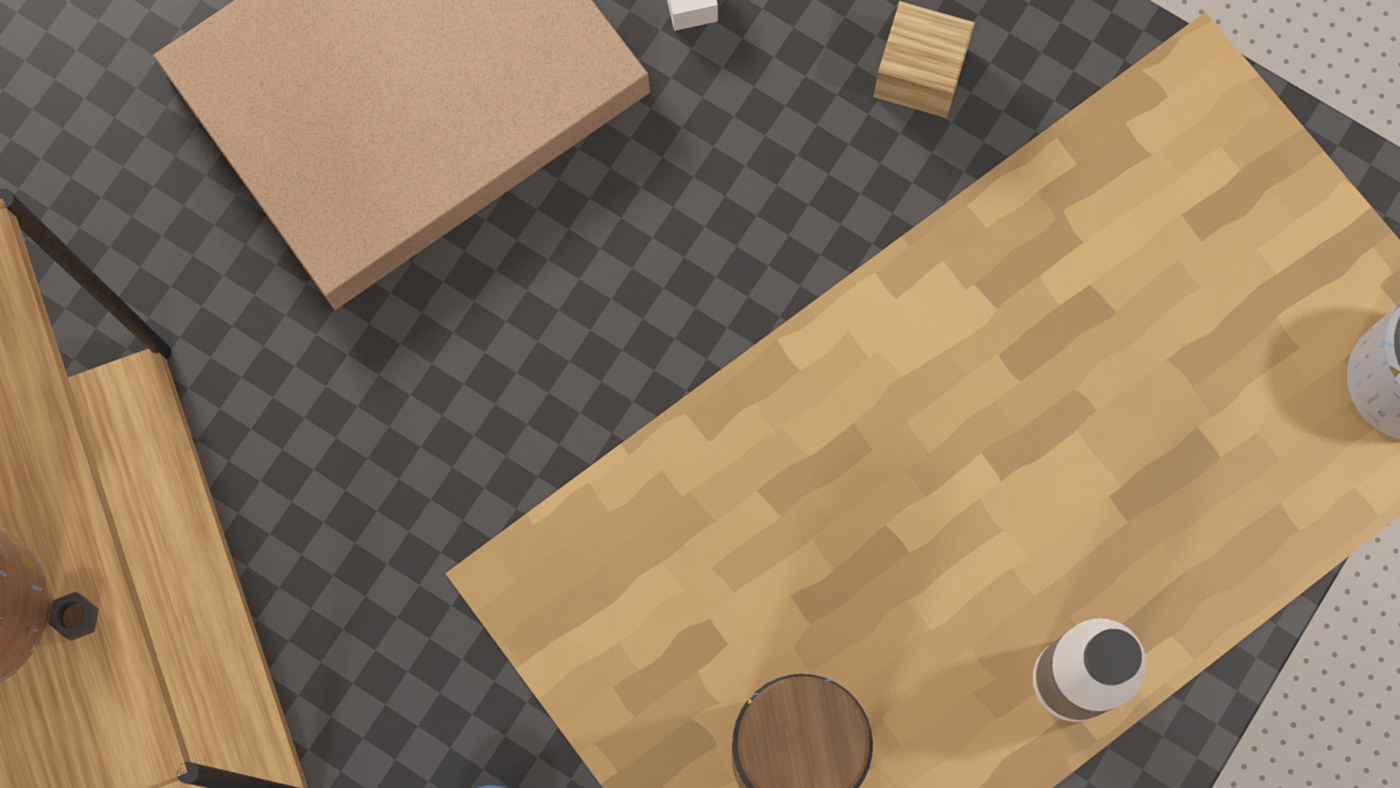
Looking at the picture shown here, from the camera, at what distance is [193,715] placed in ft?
4.54

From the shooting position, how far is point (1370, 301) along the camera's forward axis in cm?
144.5

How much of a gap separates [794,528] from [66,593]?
488 mm

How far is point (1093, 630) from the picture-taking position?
1.29m

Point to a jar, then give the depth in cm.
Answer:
[801,736], 124.8 cm

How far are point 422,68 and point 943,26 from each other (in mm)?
326

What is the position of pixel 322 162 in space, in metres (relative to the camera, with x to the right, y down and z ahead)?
(-0.234, -0.144, 1.434)

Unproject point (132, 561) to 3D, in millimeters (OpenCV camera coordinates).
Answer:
(-345, 102, 1403)

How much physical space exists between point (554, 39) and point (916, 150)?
240 mm

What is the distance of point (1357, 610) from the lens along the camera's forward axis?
84.24 inches

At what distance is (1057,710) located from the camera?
1368 millimetres

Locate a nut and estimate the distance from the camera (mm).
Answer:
[60, 610], 1076 mm

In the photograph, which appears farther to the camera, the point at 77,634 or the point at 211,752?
the point at 211,752

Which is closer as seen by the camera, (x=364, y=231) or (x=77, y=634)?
(x=77, y=634)

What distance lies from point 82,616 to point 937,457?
1.837 ft

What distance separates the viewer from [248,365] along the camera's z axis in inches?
56.88

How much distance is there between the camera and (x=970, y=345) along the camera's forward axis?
1.44 metres

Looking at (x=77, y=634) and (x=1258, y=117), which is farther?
(x=1258, y=117)

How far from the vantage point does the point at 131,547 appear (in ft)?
4.61
